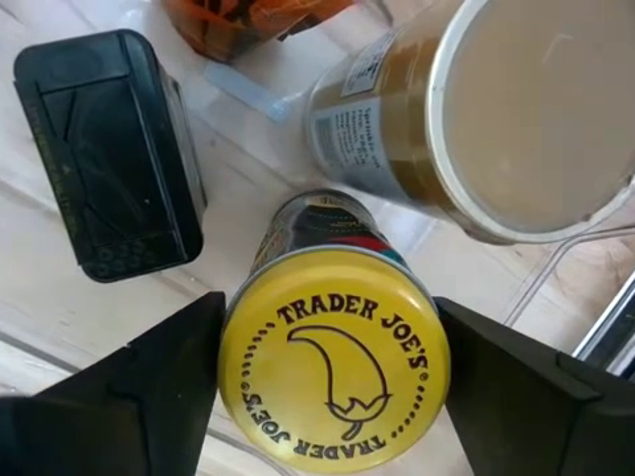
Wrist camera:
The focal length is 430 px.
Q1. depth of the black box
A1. 4.0 inches.

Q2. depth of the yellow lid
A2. 3.3 inches.

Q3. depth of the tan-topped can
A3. 3.4 inches.

